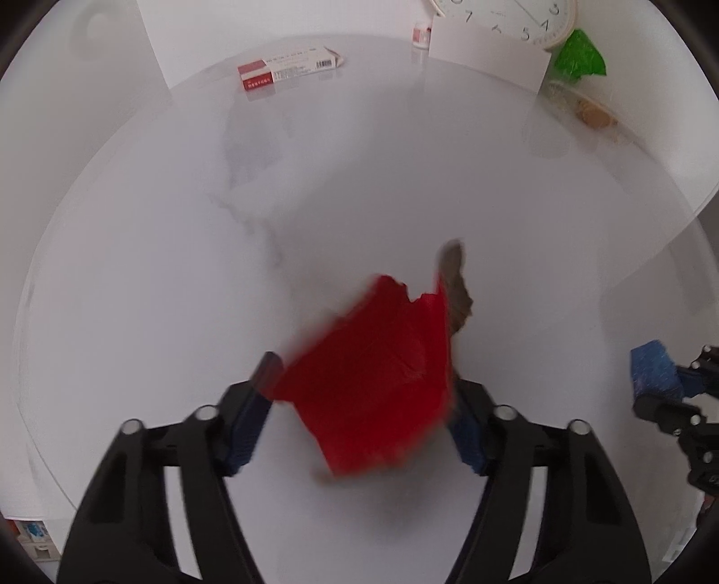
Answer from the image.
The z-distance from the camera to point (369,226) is 17.1 centimetres.
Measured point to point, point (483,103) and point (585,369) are 30.3 centimetres apart.
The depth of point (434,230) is 17.0 centimetres.
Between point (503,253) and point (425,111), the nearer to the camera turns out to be point (503,253).
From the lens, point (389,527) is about 10.2 centimetres away.
